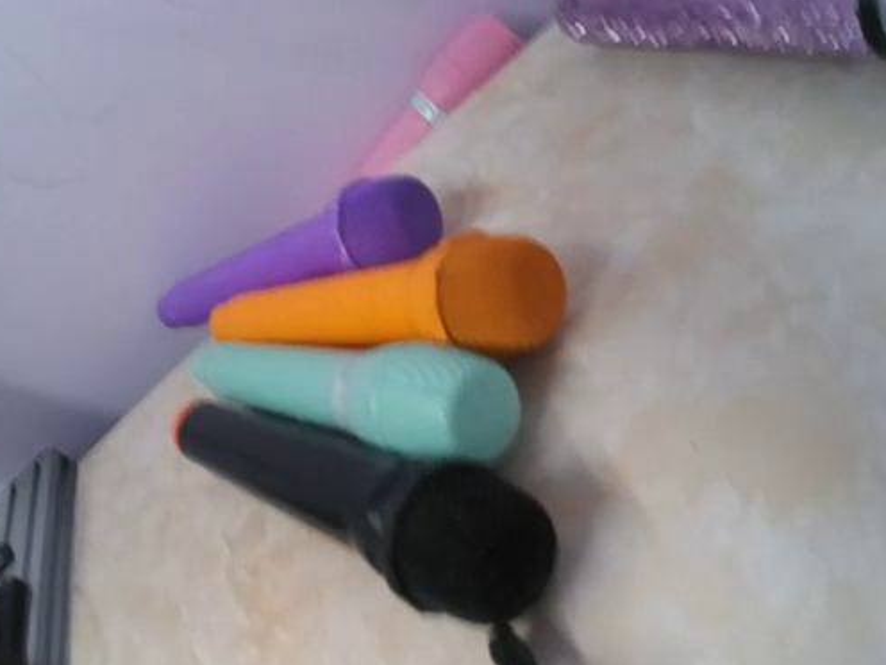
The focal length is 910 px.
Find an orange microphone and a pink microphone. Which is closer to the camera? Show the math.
Orange microphone: at (484, 294), depth ≈ 32.2 cm
Pink microphone: at (484, 47), depth ≈ 49.6 cm
Comparison: 32.2 < 49.6
Closer to the camera: orange microphone
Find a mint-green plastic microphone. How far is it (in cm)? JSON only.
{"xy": [417, 401], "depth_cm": 30.8}
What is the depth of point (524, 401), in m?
0.34
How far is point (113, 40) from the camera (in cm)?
48.5
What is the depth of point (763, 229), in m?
0.30
